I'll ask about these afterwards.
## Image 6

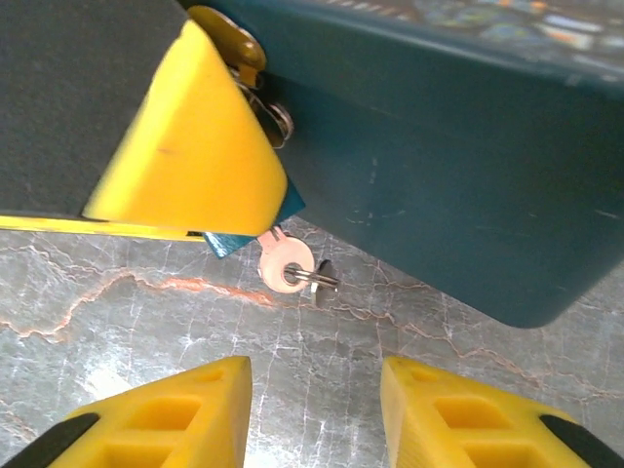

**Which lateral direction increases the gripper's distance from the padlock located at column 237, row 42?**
right

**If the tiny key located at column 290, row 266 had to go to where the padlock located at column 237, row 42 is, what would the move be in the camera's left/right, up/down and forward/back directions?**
left: 1.0 centimeters, up: 4.7 centimeters, back: 1.7 centimeters

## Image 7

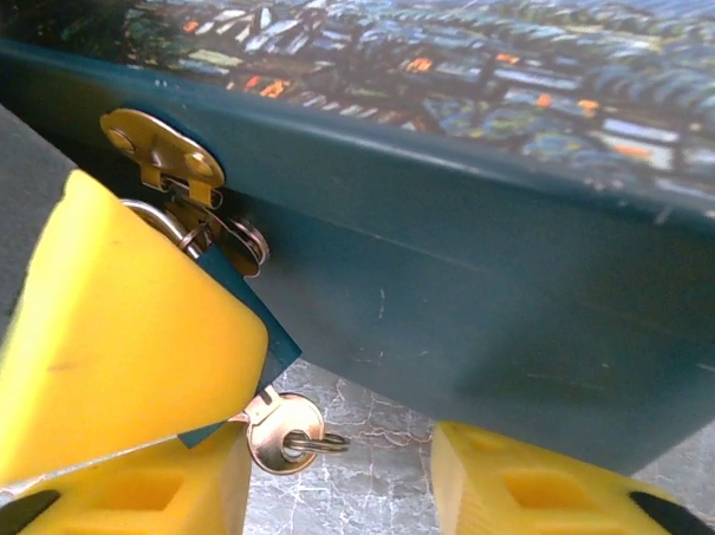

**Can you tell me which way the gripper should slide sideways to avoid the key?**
right

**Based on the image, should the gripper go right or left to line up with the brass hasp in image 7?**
left

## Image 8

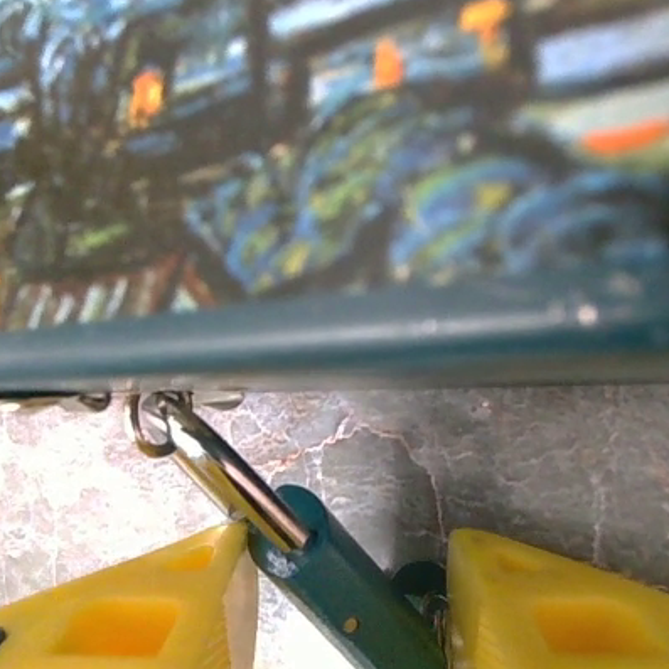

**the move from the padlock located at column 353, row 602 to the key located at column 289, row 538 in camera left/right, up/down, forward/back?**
left: 0.8 centimeters, up: 0.9 centimeters, back: 0.1 centimeters

